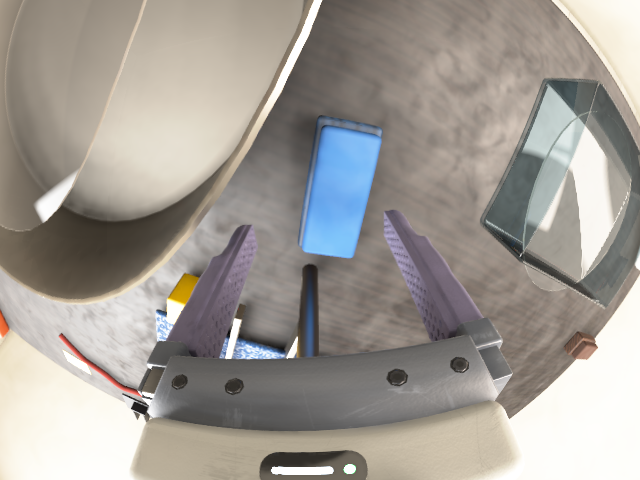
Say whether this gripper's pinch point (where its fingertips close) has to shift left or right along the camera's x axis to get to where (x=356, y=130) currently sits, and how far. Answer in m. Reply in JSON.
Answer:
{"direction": "right", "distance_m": 0.026}

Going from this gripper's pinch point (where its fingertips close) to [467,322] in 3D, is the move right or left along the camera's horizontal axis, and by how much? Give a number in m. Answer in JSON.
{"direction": "right", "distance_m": 0.047}

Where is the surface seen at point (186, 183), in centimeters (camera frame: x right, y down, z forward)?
(-11.9, -5.1, 21.9)

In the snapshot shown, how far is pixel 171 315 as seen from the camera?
0.780ft

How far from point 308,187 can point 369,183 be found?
4.7 cm

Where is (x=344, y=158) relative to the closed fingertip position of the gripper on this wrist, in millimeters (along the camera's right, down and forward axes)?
(17, -48, 9)

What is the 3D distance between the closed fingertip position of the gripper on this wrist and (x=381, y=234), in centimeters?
10.3

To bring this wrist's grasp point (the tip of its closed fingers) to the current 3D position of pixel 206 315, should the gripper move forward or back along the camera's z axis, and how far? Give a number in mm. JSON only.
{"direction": "back", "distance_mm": 75}

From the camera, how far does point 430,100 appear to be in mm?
195

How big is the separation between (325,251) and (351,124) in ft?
0.322

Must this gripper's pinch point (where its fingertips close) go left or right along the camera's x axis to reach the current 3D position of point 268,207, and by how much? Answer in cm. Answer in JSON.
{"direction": "left", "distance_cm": 4.5}

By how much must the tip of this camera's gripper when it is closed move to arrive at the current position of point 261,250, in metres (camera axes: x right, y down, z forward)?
(-0.056, 0.017, 0.091)

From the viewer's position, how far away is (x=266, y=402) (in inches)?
1.98

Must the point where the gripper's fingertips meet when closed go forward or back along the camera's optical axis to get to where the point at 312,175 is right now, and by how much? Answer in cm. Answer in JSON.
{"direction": "forward", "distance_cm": 3.2}

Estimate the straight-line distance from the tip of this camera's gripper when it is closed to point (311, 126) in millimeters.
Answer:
94

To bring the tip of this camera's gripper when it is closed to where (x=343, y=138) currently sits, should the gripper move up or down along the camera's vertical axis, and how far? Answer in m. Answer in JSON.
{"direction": "up", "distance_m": 0.061}

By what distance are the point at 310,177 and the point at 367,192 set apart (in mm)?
45

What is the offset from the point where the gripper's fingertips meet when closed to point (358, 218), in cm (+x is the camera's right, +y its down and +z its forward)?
(2.9, -0.9, 3.0)

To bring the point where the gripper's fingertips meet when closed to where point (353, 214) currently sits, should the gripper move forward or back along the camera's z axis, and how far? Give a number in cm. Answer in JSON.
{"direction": "forward", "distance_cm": 2.9}

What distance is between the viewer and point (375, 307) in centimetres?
29.5
